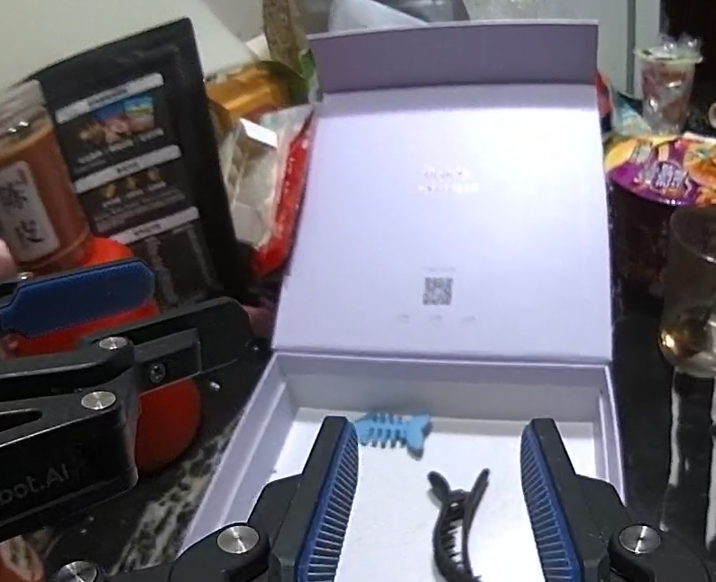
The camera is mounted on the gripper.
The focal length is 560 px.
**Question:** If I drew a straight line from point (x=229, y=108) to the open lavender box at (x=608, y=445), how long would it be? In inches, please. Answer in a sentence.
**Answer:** The distance from point (x=229, y=108) to the open lavender box at (x=608, y=445) is 18.8 inches.

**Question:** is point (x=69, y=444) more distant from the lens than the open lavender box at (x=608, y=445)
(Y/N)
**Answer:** N

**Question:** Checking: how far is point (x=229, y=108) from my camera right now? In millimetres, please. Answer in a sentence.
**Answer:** The range from the camera to point (x=229, y=108) is 554 millimetres.

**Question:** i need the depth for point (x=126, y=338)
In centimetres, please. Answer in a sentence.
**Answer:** The z-distance from the camera to point (x=126, y=338) is 12.3 centimetres.

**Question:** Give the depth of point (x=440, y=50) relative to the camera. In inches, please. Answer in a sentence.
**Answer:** The camera is separated from point (x=440, y=50) by 15.5 inches.

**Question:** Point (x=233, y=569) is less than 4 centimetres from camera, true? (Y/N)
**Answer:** N

